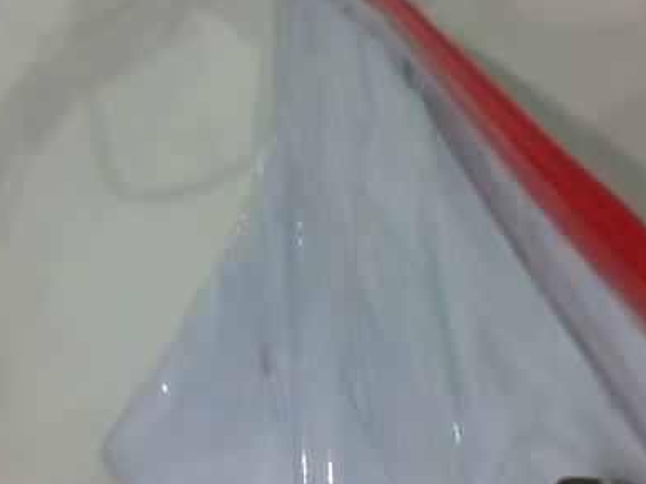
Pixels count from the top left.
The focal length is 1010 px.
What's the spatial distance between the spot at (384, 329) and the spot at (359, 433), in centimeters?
In the real scene, the spot at (384, 329) and the spot at (359, 433) are separated by 3.6 centimeters, point to point.
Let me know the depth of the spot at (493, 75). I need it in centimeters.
The range from the camera to the spot at (493, 75) is 35.4 centimeters.
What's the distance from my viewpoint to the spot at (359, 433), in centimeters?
In this image, the depth of the spot at (359, 433) is roughly 33.9 centimeters.
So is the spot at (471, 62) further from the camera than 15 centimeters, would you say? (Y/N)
Y.
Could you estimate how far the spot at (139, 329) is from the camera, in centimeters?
The distance between the lens and the spot at (139, 329) is 42.6 centimeters.
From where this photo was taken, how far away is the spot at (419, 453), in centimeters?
The camera is separated from the spot at (419, 453) by 32.2 centimeters.
